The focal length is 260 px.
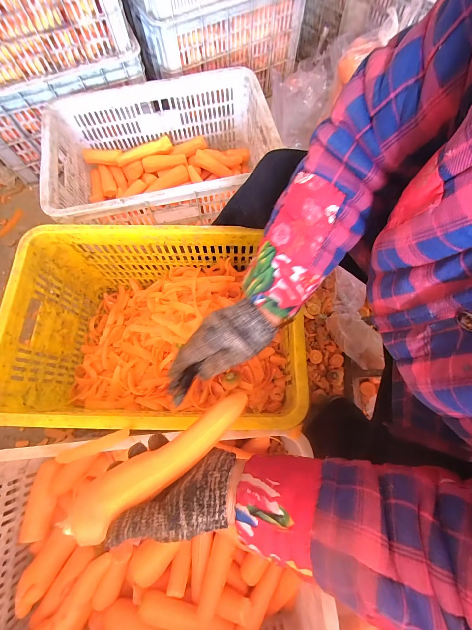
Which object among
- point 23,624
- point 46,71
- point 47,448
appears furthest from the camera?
point 46,71

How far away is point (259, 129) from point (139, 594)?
984 mm

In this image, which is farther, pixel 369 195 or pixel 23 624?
pixel 23 624

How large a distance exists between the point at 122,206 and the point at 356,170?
0.48m

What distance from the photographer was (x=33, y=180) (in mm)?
894

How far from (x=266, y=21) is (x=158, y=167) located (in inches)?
23.10

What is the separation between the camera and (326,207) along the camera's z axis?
266 millimetres

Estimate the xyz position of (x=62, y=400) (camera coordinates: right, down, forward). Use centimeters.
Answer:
(-39.1, 19.3, 59.8)

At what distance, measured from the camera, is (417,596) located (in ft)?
0.59

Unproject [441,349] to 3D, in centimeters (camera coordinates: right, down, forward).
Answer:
(15.6, 2.6, 20.0)

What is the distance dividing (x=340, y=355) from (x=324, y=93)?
838mm

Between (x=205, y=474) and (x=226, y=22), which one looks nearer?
(x=205, y=474)

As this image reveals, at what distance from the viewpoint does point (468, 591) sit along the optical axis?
0.555 feet

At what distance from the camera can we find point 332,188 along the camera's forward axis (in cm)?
25.9

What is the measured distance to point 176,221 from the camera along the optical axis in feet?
2.18

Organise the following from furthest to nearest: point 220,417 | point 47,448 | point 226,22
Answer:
point 226,22, point 47,448, point 220,417

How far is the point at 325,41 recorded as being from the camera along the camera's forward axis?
3.197 ft

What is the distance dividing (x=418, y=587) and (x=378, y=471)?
0.08 m

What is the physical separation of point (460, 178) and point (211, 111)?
31.55 inches

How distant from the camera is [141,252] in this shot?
22.87 inches

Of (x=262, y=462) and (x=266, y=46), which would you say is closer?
(x=262, y=462)

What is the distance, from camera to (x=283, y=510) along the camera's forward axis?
0.741ft

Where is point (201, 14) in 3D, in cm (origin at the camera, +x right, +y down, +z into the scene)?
(-9.3, -81.9, 72.2)
